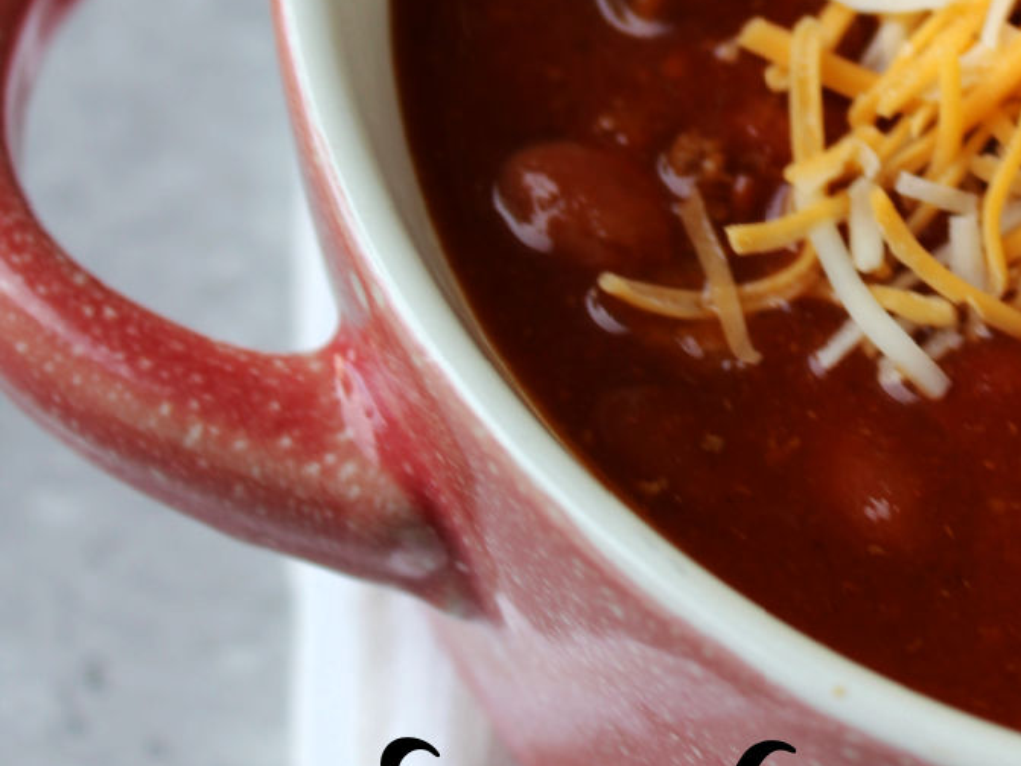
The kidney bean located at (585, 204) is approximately 0.9 centimetres in width.
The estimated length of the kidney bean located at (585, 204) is 1.5 centimetres.
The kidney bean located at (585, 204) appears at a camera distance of 29.4 centimetres.
